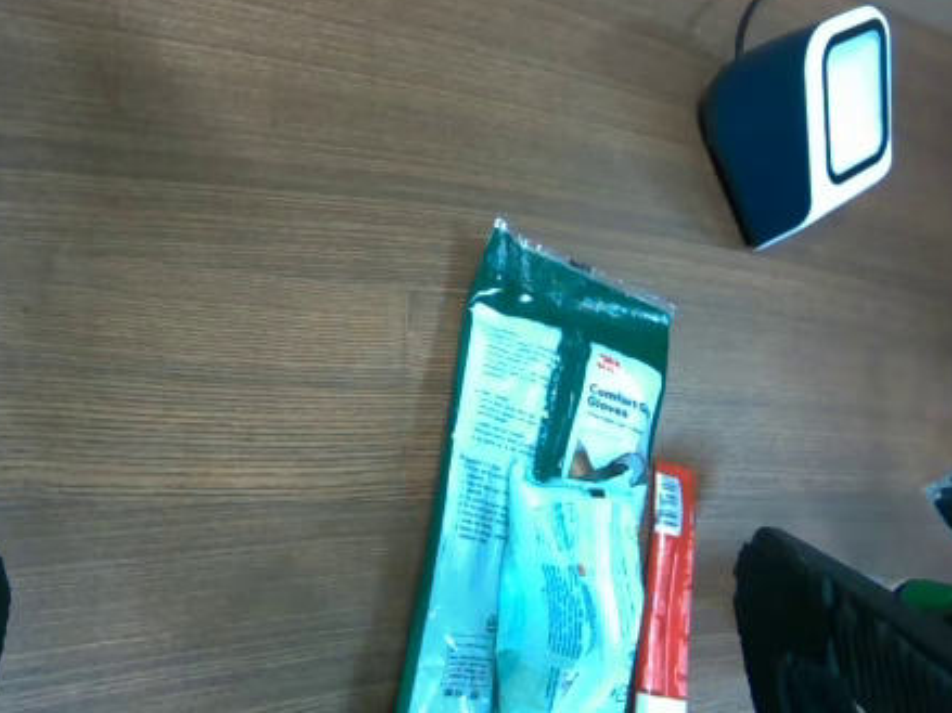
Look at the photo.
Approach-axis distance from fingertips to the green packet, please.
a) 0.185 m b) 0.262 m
b
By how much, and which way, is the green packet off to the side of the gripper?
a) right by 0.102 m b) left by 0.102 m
a
